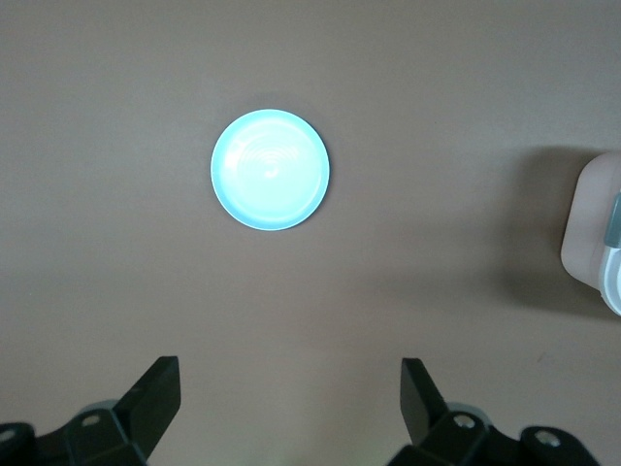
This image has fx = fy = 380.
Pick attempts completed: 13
> What's the distance from my viewpoint to the point at (173, 108)?
Roughly 59 cm.
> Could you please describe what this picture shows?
Two black gripper fingers reach in from the bottom edge over a plain greyish surface, with a round pale blue object near the upper middle and a partly visible white and blue object at the right edge.
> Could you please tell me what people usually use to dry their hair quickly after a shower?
A hair dryer
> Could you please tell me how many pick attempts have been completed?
13 pick attempts have been completed.
> How far off is the point at (477, 39) from whoever took this picture?
Roughly 55 cm.
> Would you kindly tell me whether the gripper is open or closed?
The gripper is open, with its fingers spread apart.
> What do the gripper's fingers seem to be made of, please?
Black plastic or metal
